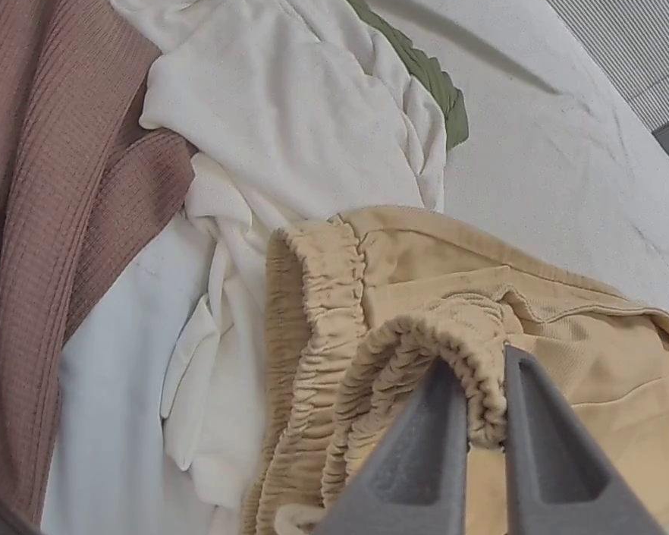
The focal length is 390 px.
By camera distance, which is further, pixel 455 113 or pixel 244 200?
pixel 455 113

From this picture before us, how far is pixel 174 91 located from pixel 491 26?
0.46 metres

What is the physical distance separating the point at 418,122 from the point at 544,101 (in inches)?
13.66

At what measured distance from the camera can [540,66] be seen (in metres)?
0.47

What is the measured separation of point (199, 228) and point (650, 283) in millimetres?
568

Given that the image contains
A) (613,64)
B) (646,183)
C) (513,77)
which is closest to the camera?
(513,77)

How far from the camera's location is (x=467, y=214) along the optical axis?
0.951 ft

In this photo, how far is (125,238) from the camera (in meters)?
0.14

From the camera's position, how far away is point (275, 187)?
0.16 meters

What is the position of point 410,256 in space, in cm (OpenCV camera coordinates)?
(3.4, -0.5, 17.8)

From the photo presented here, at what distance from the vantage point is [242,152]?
0.513 feet

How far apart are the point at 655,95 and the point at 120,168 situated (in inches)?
58.27

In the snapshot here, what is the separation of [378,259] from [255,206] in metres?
0.05

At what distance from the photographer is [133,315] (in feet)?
0.46

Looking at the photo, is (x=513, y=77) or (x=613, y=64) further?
(x=613, y=64)

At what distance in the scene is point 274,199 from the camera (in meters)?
0.16

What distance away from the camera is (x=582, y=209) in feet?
1.31

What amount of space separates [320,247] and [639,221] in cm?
60.3

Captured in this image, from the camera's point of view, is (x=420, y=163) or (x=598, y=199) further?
(x=598, y=199)

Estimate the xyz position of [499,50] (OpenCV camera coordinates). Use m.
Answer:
(0.196, -0.268, 0.408)

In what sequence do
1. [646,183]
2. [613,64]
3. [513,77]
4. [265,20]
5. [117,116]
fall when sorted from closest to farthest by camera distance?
[117,116]
[265,20]
[513,77]
[646,183]
[613,64]

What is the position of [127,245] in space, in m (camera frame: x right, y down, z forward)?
(-0.072, -0.004, 0.139)

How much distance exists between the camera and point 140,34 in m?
0.16
